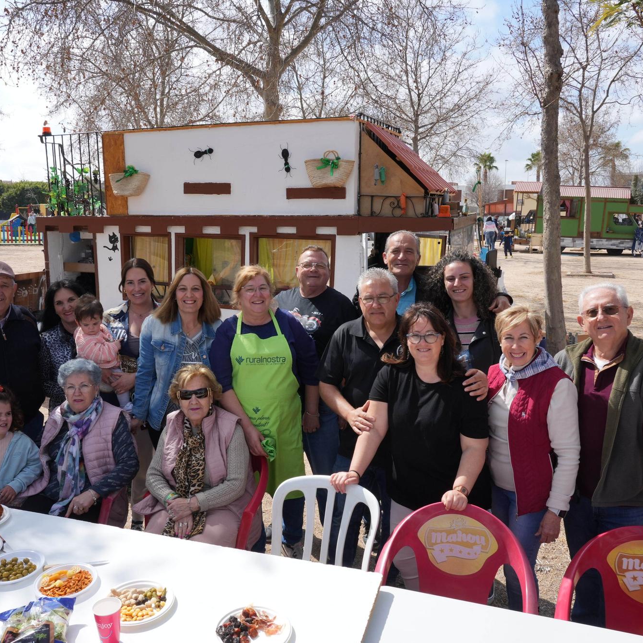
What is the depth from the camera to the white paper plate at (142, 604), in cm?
206.8
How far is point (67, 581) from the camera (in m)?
2.289
